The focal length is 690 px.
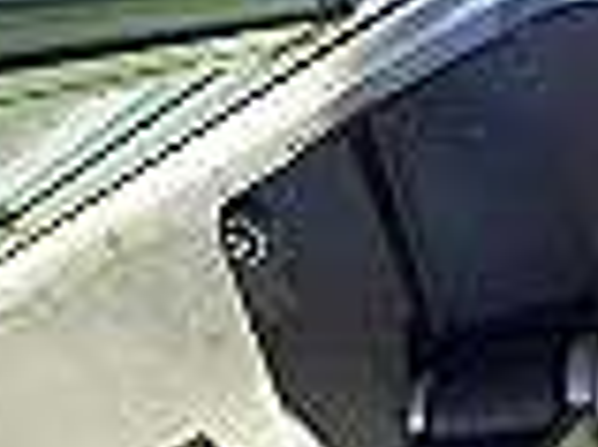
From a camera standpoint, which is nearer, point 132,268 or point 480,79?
point 480,79

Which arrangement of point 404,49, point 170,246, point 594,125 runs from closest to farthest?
point 594,125, point 404,49, point 170,246

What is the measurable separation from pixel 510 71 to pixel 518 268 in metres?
0.18

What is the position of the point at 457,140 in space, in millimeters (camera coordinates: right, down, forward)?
(150, -79, 632)

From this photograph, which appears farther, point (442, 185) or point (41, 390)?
point (41, 390)

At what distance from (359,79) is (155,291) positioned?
2.295 feet

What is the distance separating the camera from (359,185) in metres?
0.69

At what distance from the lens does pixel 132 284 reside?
1445 mm

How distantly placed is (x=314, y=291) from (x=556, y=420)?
33.6 centimetres

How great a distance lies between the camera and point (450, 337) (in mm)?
687

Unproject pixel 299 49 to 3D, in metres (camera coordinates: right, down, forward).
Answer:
(0.002, -0.246, 0.970)

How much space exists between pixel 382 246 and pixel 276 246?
0.449ft

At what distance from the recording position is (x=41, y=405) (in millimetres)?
1800

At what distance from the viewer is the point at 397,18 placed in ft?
2.81

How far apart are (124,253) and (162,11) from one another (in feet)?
2.70

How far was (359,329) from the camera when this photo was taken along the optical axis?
2.431ft

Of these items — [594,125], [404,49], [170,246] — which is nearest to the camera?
[594,125]

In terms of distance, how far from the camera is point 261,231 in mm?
789

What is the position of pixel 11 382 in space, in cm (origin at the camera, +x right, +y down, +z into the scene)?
(-71.3, 39.9, 185.1)

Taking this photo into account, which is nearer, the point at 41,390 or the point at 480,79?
the point at 480,79

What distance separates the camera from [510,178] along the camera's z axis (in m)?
0.60

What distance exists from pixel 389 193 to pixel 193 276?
0.71 m

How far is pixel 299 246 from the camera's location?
76.1 centimetres
